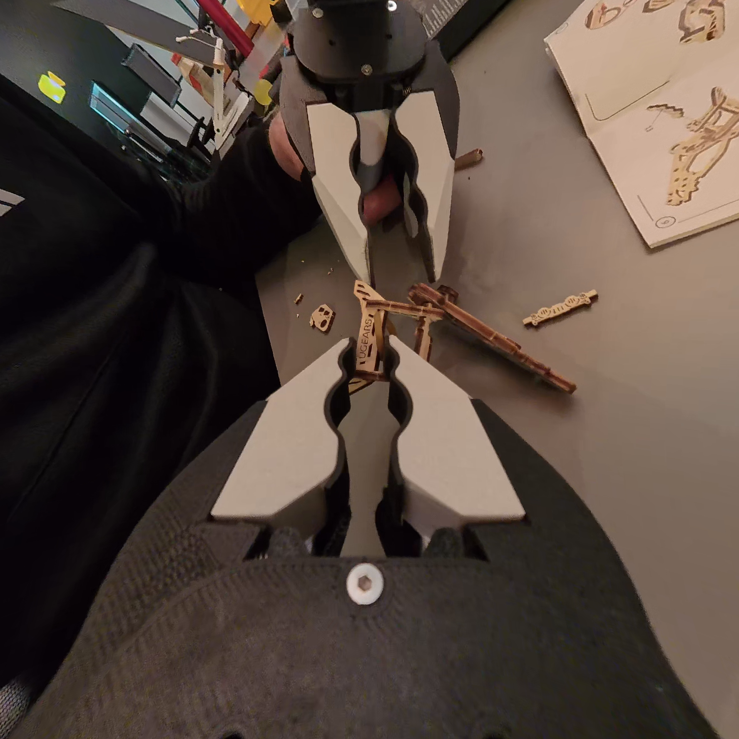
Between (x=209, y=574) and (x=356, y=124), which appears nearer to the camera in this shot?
(x=209, y=574)

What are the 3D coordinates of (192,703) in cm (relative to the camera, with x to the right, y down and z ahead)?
(-2.2, 4.1, 3.8)

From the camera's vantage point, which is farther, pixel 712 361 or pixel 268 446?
pixel 712 361

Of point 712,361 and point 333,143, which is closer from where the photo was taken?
point 712,361

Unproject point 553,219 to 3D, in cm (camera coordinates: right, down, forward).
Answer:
(10.2, -8.3, 17.2)

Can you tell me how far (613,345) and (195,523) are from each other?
162mm

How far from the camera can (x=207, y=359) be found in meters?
0.264

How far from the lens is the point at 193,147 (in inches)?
87.99

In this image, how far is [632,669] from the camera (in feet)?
0.145

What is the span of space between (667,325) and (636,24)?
170 mm

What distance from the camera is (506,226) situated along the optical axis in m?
0.190

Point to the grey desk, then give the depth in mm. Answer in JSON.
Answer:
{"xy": [599, 440], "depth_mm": 125}

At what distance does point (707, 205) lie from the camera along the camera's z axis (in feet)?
0.423

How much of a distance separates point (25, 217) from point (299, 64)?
0.671 feet

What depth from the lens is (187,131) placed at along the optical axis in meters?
3.543

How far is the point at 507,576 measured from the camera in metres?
0.051

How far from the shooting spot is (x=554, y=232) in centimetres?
16.9

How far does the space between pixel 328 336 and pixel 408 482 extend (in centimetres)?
20.6

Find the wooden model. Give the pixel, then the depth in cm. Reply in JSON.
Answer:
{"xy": [404, 310], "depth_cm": 13.9}

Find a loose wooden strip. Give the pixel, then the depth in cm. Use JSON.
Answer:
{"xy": [560, 308], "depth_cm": 14.8}
